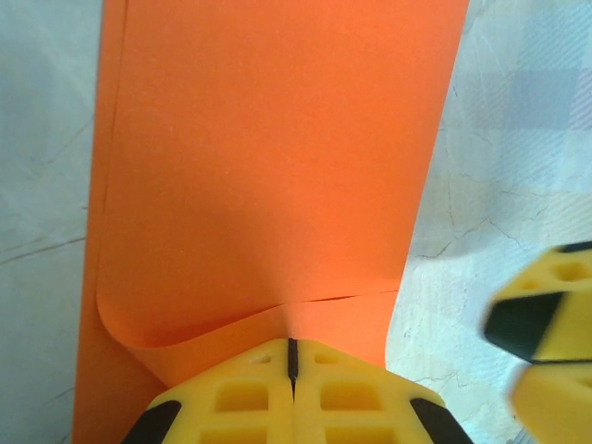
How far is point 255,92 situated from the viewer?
7.1 centimetres

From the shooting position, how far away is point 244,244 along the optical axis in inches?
3.06

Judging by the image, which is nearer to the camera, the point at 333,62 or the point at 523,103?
the point at 333,62

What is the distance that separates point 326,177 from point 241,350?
4.6 cm

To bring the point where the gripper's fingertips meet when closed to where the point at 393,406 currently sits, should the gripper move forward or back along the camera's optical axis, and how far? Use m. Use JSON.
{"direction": "back", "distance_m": 0.032}

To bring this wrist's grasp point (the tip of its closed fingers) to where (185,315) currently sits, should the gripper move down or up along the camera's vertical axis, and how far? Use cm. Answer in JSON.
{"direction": "up", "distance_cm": 1.7}

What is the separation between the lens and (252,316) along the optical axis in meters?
0.084

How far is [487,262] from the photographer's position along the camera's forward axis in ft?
0.624

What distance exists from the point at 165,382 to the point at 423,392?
49mm

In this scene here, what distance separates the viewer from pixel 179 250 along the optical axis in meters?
0.068

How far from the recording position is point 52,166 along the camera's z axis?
5.1 cm

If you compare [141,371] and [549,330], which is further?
[549,330]

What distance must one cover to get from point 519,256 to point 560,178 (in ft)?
0.257

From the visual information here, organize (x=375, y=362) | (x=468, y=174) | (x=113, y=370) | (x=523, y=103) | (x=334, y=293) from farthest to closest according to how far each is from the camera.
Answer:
(x=523, y=103), (x=468, y=174), (x=375, y=362), (x=334, y=293), (x=113, y=370)

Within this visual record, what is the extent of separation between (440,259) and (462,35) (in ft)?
0.273

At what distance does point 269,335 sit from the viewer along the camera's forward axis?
3.51 inches

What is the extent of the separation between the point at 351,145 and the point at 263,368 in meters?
0.058

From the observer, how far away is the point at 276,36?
0.072m

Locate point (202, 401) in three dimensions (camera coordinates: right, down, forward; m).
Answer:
(-0.015, 0.031, 0.063)

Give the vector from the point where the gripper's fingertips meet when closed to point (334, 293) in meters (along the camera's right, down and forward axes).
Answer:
(0.012, -0.015, 0.010)

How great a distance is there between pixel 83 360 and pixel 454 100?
133mm

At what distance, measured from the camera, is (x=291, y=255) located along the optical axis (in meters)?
0.088

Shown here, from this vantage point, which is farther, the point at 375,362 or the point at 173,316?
the point at 375,362

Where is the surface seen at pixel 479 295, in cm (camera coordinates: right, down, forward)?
(10.2, 3.9, 19.5)

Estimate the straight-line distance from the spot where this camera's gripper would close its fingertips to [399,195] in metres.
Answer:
0.059

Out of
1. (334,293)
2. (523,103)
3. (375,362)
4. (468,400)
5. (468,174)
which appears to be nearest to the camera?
(334,293)

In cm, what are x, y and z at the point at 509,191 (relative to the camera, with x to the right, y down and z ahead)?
(11.5, -1.7, 19.0)
